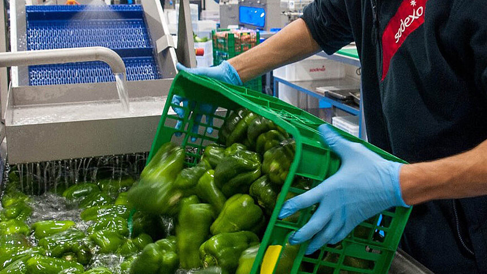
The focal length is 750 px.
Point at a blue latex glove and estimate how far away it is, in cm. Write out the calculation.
Location: (345, 193)
Opposite edges: (295, 243), (381, 157)
Apparent span = √((381 - 295)² + (243 - 157)²) = 122 px
True span ≈ 17.0 cm
Distance from the camera = focal length · true span / apparent span = 750 · 17.0 / 122 = 104.5 cm
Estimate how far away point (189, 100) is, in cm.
135.7
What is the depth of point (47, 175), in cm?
148.9
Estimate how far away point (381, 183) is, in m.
1.048
